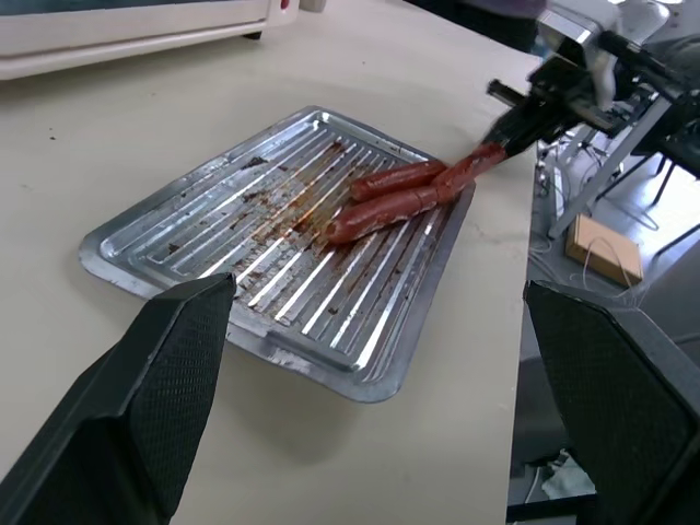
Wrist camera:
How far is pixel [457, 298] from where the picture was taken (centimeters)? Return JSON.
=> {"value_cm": 25}
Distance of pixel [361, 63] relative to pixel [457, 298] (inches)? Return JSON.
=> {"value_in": 12}
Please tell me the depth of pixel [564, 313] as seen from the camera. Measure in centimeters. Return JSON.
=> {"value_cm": 9}
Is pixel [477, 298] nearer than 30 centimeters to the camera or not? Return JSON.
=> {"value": true}
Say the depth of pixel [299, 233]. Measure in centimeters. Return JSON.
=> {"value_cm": 25}
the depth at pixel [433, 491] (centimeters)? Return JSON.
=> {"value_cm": 17}
